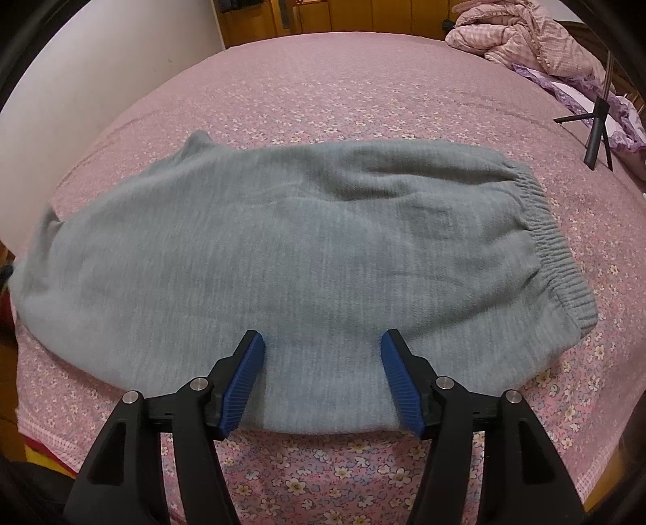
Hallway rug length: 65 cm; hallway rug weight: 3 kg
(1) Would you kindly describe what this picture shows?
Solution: A folded grey garment with a ribbed edge lies on a bed with a pink sheet, with two black gripper jaws with blue pads in front of it and some bunched-up bedding and a small black stand at the far right.
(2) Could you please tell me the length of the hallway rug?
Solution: The hallway rug is 65 cm long.
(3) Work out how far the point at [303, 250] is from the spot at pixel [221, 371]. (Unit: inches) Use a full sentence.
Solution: Taking depth into account, the point at [303, 250] and the spot at pixel [221, 371] are 2.8 in apart.
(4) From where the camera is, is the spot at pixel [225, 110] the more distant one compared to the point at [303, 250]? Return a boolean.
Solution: True
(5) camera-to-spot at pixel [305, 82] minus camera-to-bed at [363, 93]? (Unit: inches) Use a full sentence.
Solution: Compared with the bed at [363, 93], the spot at pixel [305, 82] is farther from the lens by 1.5 in.
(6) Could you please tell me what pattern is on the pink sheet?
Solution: The pink sheet has a pattern of small flowers.
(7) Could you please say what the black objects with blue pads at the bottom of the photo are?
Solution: They appear to be the two jaws of a gripper.
